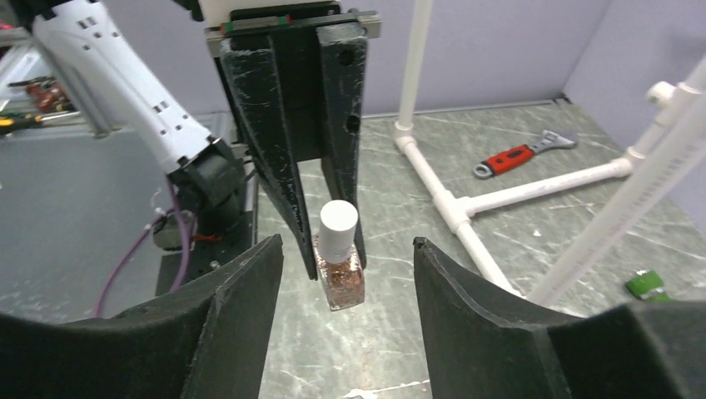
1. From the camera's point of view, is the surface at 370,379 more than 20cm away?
yes
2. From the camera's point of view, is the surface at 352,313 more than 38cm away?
yes
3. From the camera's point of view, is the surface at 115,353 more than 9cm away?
no
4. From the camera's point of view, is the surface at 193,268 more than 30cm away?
yes
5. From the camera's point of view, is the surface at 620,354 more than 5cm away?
no
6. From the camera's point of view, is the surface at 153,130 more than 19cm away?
yes
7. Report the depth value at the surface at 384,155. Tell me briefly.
About 68.3cm.
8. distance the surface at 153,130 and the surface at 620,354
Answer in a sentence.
I'd say 47.3cm.
